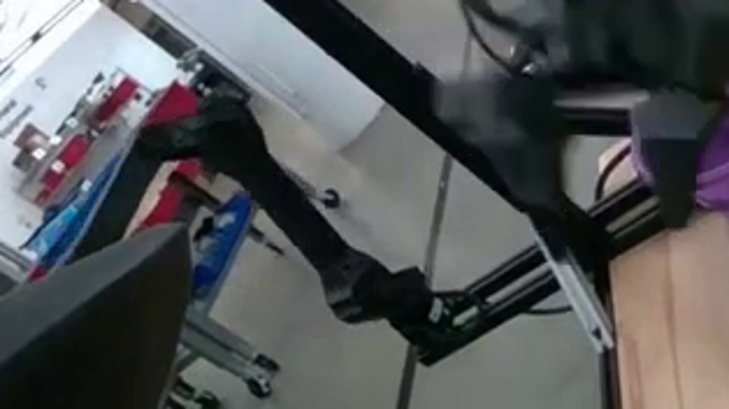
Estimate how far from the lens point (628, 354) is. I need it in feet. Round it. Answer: Estimated at 2ft.
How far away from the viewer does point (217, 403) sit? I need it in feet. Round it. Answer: About 13ft from the camera.
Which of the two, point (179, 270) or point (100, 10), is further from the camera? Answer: Point (100, 10) sits farther back.
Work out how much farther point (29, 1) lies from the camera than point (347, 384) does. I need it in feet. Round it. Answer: Looks like 6ft.
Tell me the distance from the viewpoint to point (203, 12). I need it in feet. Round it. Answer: Somewhere near 14ft.
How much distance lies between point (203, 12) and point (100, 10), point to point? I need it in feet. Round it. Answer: Roughly 3ft in a straight line.
